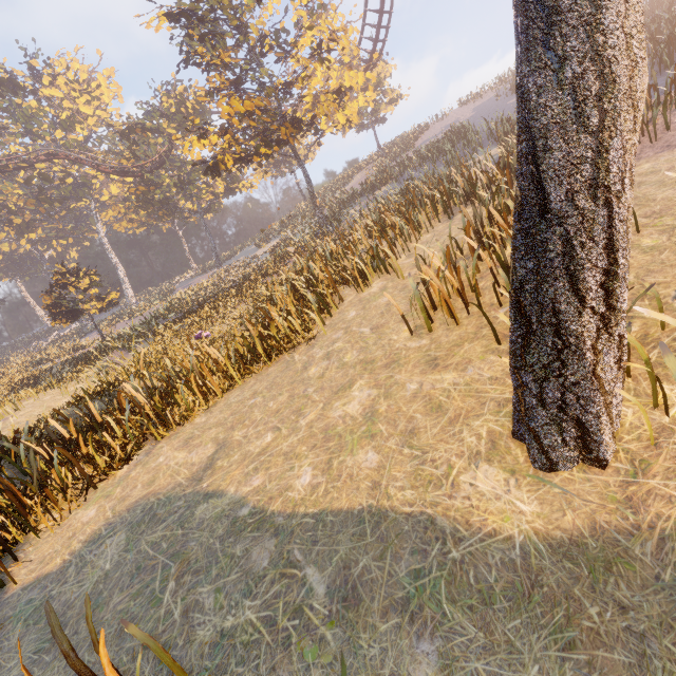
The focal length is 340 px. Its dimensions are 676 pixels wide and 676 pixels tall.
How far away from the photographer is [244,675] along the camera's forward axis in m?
2.62

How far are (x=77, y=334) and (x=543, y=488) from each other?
2197 inches

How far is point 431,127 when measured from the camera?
44438 mm

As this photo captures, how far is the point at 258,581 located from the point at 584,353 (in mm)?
3521

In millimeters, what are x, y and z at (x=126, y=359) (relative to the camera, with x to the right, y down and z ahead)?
(-13099, 1339, 20906)

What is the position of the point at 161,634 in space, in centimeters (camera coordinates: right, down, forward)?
(-169, 282, 322)

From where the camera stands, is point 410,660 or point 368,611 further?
point 368,611

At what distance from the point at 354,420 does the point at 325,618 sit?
7.83 feet

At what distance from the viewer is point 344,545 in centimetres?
323

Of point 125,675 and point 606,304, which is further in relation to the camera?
point 125,675

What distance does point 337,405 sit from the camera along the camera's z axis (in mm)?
5395

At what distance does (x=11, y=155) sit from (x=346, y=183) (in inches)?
1669

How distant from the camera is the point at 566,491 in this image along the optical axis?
2725 millimetres

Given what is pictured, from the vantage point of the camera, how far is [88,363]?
22.4 metres

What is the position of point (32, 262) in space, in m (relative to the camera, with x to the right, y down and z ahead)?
(-54.96, -13.57, 60.75)

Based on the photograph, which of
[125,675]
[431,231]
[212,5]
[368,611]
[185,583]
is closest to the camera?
[368,611]

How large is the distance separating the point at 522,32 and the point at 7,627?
7583 millimetres

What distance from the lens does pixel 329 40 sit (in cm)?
1822

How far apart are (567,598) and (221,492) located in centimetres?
412

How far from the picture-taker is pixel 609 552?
2.27 m

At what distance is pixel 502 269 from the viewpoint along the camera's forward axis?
520 cm

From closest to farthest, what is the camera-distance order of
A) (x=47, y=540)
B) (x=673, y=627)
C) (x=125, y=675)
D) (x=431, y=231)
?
(x=673, y=627)
(x=125, y=675)
(x=47, y=540)
(x=431, y=231)
